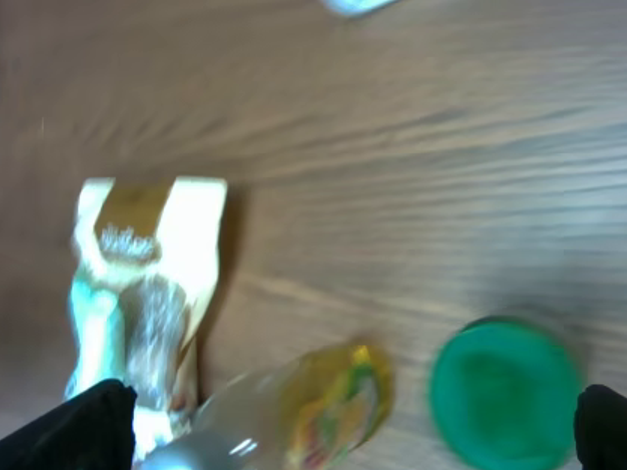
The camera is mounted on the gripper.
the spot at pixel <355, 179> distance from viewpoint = 12.9 in.
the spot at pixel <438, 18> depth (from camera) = 12.0 in.
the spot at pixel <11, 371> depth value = 19.8 in.
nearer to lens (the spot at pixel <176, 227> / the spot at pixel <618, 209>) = The spot at pixel <618, 209>.
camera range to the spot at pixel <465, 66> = 11.6 in.
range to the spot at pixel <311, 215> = 13.6 in.
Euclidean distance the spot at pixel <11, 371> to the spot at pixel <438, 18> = 19.7 in.
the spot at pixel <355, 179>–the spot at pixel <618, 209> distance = 6.3 in.
